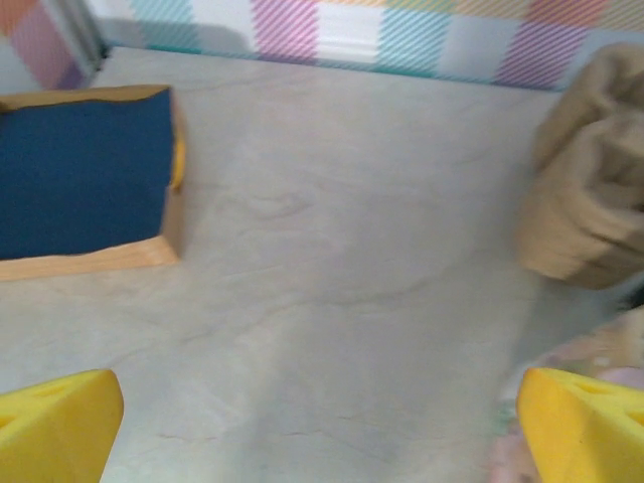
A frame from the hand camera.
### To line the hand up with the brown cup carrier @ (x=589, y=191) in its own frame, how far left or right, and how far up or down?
right 20.6 centimetres, down 2.3 centimetres

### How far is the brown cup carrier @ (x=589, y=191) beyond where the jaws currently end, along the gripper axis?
21.4 centimetres

